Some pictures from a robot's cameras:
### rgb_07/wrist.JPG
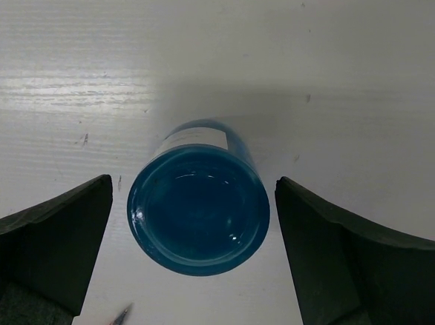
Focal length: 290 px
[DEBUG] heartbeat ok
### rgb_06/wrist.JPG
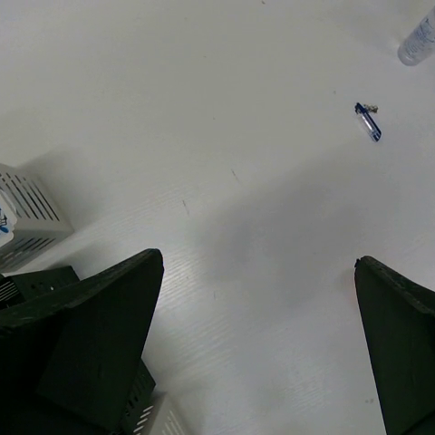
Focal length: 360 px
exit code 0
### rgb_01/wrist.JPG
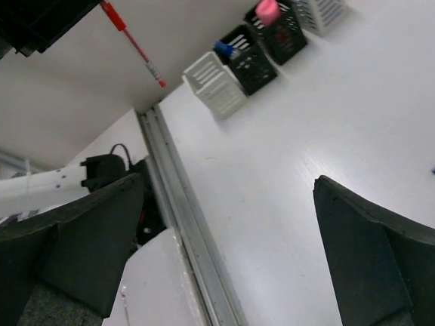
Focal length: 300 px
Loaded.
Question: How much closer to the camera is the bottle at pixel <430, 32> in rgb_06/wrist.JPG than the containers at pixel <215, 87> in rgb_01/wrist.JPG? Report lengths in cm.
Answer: 21.1 centimetres.

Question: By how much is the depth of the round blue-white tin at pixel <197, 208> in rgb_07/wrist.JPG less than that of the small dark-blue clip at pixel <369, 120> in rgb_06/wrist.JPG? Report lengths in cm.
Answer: 28.8 centimetres.

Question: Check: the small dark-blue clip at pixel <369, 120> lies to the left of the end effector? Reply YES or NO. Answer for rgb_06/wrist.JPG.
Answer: NO.

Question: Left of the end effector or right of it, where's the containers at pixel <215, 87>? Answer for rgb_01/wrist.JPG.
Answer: Left.

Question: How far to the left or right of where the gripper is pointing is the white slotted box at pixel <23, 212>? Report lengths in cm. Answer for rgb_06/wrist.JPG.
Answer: 20.4 centimetres to the left.

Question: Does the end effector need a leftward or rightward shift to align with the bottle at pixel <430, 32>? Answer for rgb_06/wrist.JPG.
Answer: Right.

